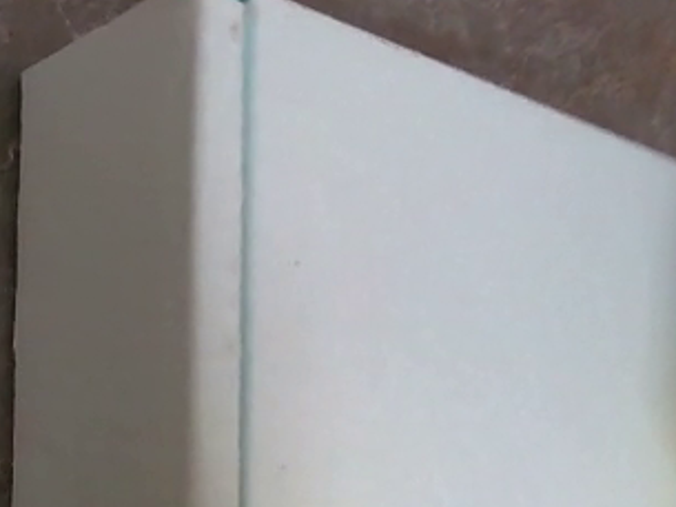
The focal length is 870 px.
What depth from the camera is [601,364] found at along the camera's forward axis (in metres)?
0.156

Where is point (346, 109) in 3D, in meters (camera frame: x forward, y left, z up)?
(0.110, -0.001, 0.017)

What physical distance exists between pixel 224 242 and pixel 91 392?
2.5 centimetres

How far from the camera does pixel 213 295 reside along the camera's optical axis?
0.090m

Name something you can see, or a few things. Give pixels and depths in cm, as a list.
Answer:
- box (457,390): 12.2 cm

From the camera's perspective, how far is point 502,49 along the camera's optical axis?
0.224 metres

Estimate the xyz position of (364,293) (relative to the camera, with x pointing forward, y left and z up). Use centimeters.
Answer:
(10.9, -0.3, -0.5)

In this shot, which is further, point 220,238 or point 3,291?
point 3,291

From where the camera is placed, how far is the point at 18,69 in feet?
0.390

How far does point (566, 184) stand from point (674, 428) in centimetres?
5.9

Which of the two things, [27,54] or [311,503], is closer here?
[311,503]

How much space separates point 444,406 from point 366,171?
33mm

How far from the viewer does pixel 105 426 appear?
0.097 metres

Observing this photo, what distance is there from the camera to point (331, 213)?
0.346 ft

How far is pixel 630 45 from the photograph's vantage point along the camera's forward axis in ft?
0.936

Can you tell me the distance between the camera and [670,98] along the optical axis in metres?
0.306

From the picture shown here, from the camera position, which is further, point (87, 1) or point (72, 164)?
point (87, 1)

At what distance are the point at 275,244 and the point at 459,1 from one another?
0.131m
